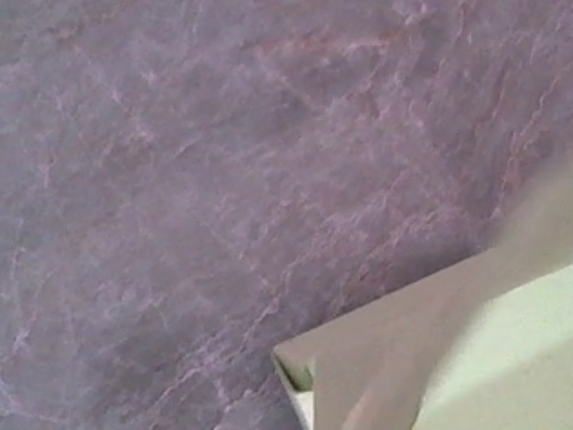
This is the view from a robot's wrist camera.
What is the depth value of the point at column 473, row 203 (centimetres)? 25.0
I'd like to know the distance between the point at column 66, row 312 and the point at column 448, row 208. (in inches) 5.0
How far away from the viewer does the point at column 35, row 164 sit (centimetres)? 22.5
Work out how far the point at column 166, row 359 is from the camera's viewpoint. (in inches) 8.7
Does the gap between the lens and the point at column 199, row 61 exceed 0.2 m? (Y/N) Y
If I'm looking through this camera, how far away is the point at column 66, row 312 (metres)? 0.219
